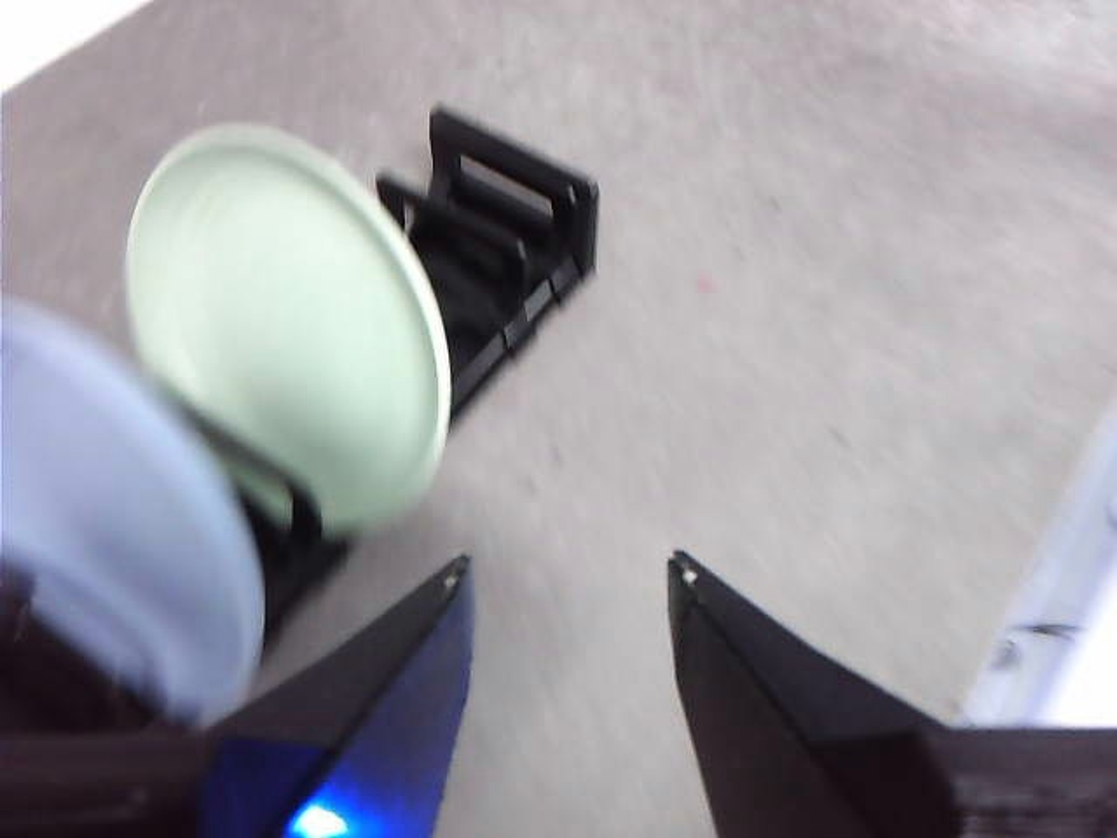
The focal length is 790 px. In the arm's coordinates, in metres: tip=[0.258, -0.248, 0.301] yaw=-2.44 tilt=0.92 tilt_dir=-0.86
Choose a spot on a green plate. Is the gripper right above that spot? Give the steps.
Green plate: at (290, 316)
Where the gripper would land: (583, 799)
Offset right in the picture ≈ -0.145 m
Offset up in the picture ≈ 0.209 m
Picture right, in the arm's axes = (cos(yaw), sin(yaw)) = (cos(-2.44), sin(-2.44)) = (-0.764, -0.645)
Picture up, in the arm's axes = (-sin(yaw), cos(yaw)) = (0.645, -0.764)
Move = offset right * picture right + offset up * picture up = -0.145 * (-0.764, -0.645) + 0.209 * (0.645, -0.764) = (0.246, -0.066) m
Target = tip + move = (0.258, -0.248) + (0.246, -0.066) = (0.504, -0.314) m
Distance to move = sqrt(0.246^2 + (-0.066)^2) = 0.255 m
Lined up (within 0.02 m)? 0.255 >= 0.02, so no
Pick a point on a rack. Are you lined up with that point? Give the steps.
Rack: at (513, 210)
Where the gripper would land: (583, 799)
Offset right in the picture ≈ -0.040 m
Offset up in the picture ≈ 0.323 m
Picture right, in the arm's axes = (cos(yaw), sin(yaw)) = (cos(-2.44), sin(-2.44)) = (-0.764, -0.645)
Picture up, in the arm's axes = (-sin(yaw), cos(yaw)) = (0.645, -0.764)
Move = offset right * picture right + offset up * picture up = -0.040 * (-0.764, -0.645) + 0.323 * (0.645, -0.764) = (0.239, -0.221) m
Target = tip + move = (0.258, -0.248) + (0.239, -0.221) = (0.497, -0.469) m
Distance to move = sqrt(0.239^2 + (-0.221)^2) = 0.326 m
Lined up (within 0.02 m)? 0.326 >= 0.02, so no
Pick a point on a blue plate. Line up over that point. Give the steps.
Blue plate: at (107, 505)
Where the gripper would land: (583, 799)
Offset right in the picture ≈ -0.212 m
Offset up in the picture ≈ 0.111 m
Picture right, in the arm's axes = (cos(yaw), sin(yaw)) = (cos(-2.44), sin(-2.44)) = (-0.764, -0.645)
Picture up, in the arm's axes = (-sin(yaw), cos(yaw)) = (0.645, -0.764)
Move = offset right * picture right + offset up * picture up = -0.212 * (-0.764, -0.645) + 0.111 * (0.645, -0.764) = (0.234, 0.052) m
Target = tip + move = (0.258, -0.248) + (0.234, 0.052) = (0.492, -0.196) m
Distance to move = sqrt(0.234^2 + 0.052^2) = 0.240 m
Lined up before moving (within 0.02 m)? 0.240 >= 0.02, so no
